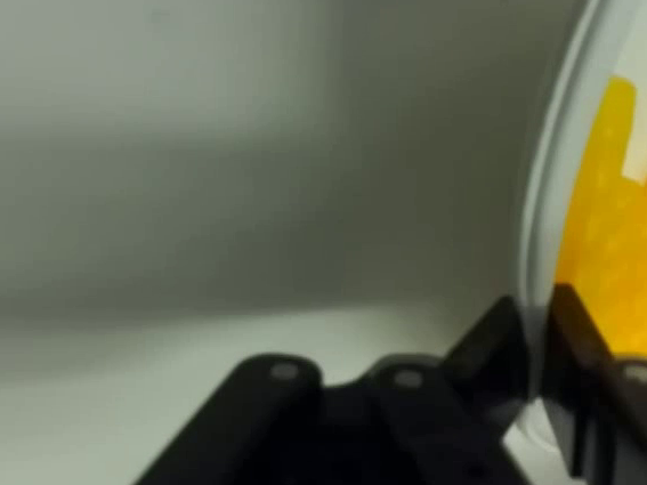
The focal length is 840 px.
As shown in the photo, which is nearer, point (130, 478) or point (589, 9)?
point (589, 9)

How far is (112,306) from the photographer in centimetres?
17.1

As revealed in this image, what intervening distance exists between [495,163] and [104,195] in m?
0.095

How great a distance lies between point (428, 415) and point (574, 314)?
0.051 metres

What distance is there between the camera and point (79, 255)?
0.544 ft

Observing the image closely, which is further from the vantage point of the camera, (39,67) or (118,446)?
(118,446)

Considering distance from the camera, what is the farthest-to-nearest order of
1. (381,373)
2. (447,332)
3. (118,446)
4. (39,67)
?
1. (447,332)
2. (118,446)
3. (39,67)
4. (381,373)

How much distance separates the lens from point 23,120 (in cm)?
15.6

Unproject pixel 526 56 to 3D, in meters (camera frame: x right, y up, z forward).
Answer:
(0.050, 0.046, 0.202)

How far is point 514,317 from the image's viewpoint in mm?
154

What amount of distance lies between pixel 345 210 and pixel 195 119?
0.132 feet

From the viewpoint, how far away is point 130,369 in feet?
0.574

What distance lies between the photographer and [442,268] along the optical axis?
204 millimetres

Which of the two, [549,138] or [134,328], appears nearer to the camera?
[549,138]

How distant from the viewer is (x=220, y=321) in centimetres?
18.2

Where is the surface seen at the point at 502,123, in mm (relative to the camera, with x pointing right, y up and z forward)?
(44, 29, 203)

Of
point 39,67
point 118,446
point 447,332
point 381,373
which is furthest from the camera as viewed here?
point 447,332

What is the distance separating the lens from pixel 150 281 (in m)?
0.173

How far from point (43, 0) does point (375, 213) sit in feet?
0.272

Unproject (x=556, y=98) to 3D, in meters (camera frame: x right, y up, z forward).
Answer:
(0.041, 0.025, 0.145)

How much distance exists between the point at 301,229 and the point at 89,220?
4.5cm

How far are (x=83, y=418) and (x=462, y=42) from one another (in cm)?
11.8

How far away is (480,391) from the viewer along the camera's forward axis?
0.136 meters
